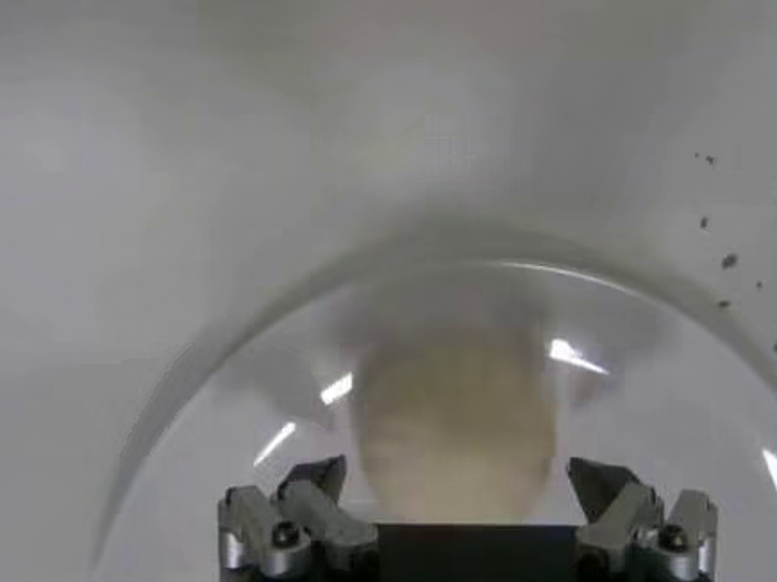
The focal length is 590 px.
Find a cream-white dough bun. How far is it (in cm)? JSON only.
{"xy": [451, 431], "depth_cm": 23.8}
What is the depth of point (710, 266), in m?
0.251
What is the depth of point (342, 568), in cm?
14.6
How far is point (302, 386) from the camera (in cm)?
23.4
